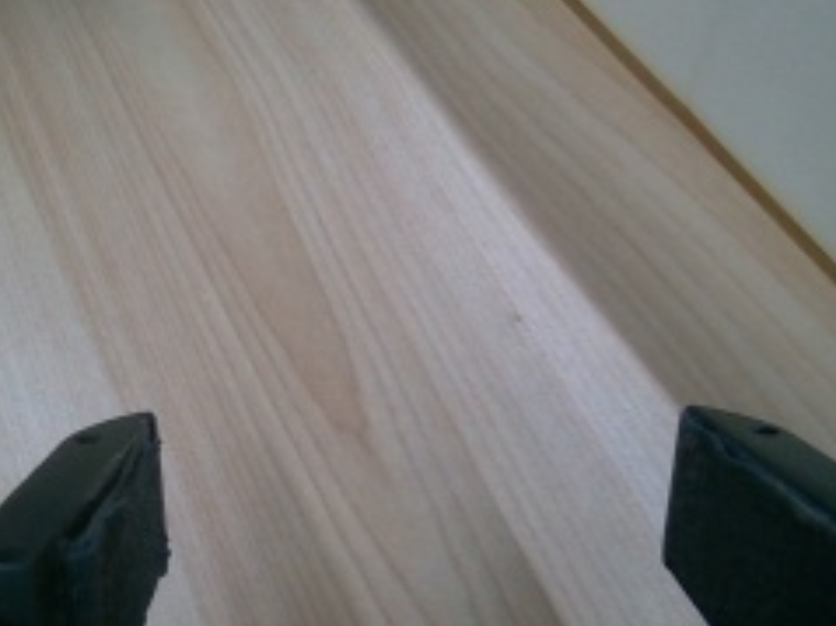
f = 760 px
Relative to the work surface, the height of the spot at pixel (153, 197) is 0.0 inches.
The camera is 5.2 inches above the work surface.
